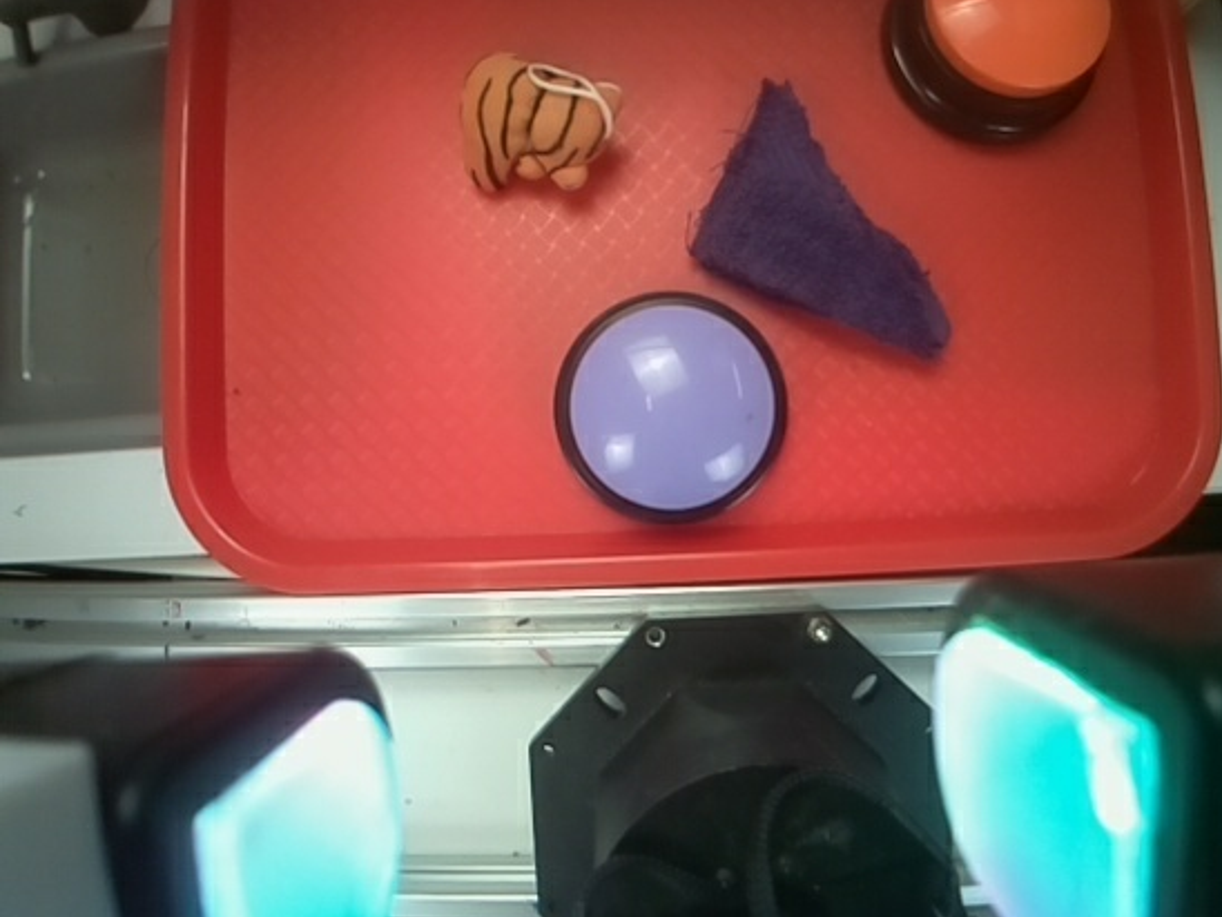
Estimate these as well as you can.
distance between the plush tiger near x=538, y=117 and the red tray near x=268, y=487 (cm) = 18.2
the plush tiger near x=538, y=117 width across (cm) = 5.7
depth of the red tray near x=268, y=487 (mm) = 293
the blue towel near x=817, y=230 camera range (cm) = 28.4
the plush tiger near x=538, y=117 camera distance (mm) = 272
